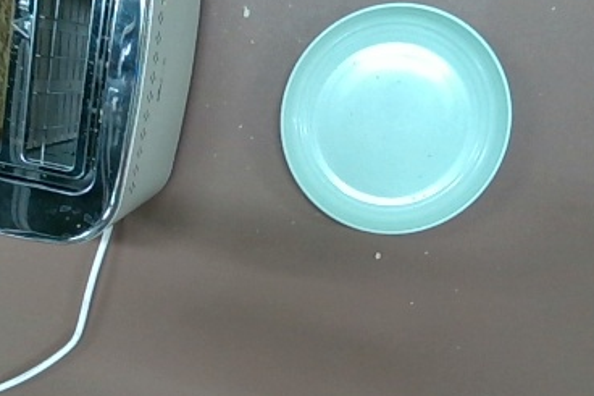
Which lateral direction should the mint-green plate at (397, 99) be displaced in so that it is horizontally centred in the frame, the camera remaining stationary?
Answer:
Left
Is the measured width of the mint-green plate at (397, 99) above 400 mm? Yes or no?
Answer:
No
